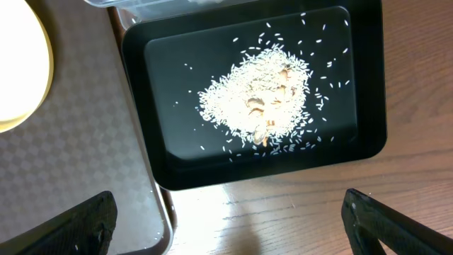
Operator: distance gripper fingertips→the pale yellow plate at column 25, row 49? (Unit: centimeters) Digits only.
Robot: 32.1
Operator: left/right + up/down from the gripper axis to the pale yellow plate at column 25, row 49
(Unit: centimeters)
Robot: 23.8 to the left, then 4.2 up
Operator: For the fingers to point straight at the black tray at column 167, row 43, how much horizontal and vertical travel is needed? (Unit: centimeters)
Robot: 7.0 to the left, then 4.8 up
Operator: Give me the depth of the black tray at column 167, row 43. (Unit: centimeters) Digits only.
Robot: 27.4
